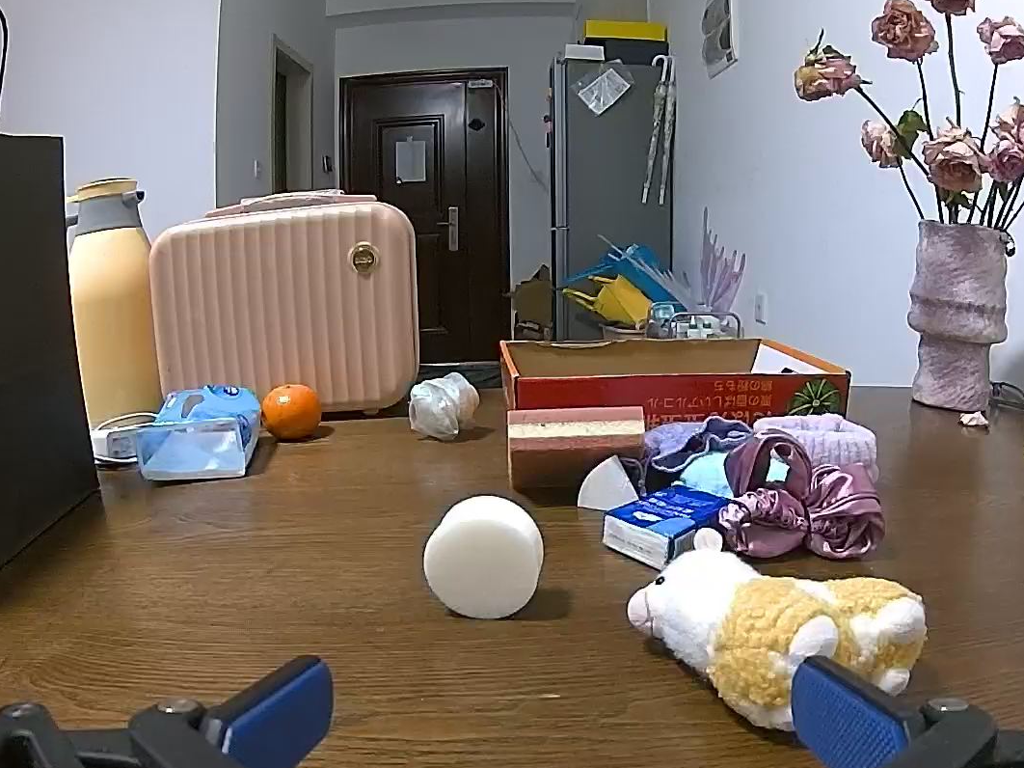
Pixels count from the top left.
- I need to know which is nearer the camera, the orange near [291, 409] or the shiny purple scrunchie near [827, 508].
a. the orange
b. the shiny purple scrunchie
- b
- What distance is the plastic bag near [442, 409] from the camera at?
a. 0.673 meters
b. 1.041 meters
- a
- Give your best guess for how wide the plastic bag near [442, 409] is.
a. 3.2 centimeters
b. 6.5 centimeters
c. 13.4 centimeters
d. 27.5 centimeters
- b
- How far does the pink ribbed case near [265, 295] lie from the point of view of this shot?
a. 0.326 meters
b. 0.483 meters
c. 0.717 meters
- c
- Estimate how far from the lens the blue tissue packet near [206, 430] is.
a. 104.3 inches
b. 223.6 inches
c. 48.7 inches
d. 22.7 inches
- d
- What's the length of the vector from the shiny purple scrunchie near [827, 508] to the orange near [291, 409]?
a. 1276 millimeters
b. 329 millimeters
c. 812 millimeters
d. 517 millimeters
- d
